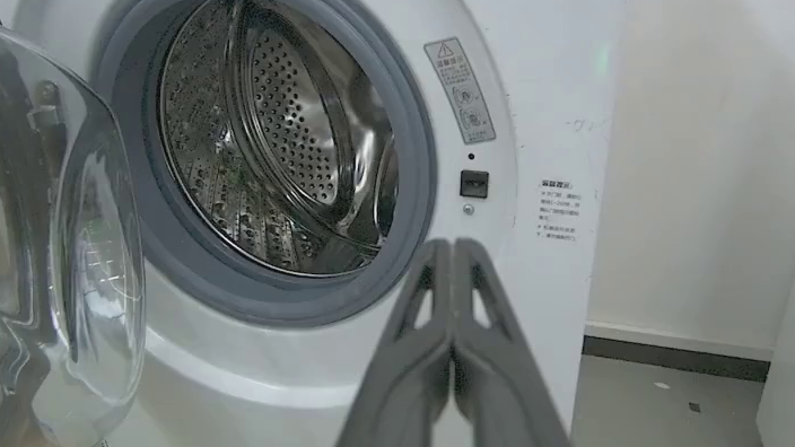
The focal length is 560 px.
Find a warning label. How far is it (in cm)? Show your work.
Pixel: (447, 55)
Edges: (440, 40), (483, 141)
Apparent size = √((483 − 440)² + (141 − 40)²) = 110 px
Real size ≈ 8.0 cm
Depth = focal length × real size / apparent size = 560 × 8.0 / 110 = 40.7 cm
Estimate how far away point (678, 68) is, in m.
0.813
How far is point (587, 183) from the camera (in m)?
0.397
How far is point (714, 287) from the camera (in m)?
0.913
